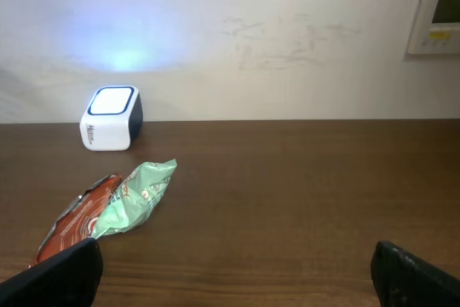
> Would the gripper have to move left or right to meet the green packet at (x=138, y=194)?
left
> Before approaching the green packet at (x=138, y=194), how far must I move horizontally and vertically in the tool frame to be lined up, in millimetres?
left 118 mm, then down 113 mm
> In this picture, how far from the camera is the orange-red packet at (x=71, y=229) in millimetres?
326 mm
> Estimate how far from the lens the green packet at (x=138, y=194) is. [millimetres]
332 mm
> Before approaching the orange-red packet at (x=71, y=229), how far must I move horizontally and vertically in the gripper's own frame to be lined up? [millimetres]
left 195 mm, then down 148 mm
